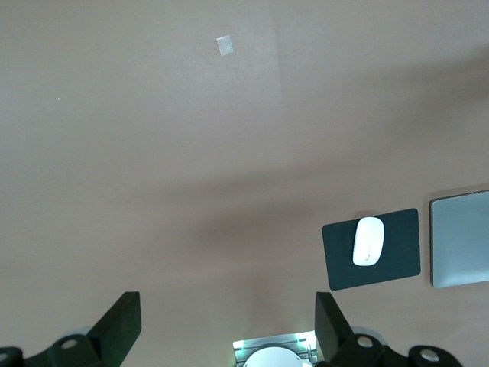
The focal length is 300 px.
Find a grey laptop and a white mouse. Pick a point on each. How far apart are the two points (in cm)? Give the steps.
Grey laptop: pixel (459, 217), depth: about 61.9 cm
White mouse: pixel (369, 237), depth: about 61.6 cm
Difference in the image plane: about 19.7 cm
Depth difference = 61.9 - 61.6 = 0.3 cm
Straight-line distance = sqrt(difference in the image plane^2 + depth difference^2) = sqrt(19.7^2 + 0.3^2) = 19.7 cm
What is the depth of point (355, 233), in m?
0.630
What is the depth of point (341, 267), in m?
0.650
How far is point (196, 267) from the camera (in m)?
0.647
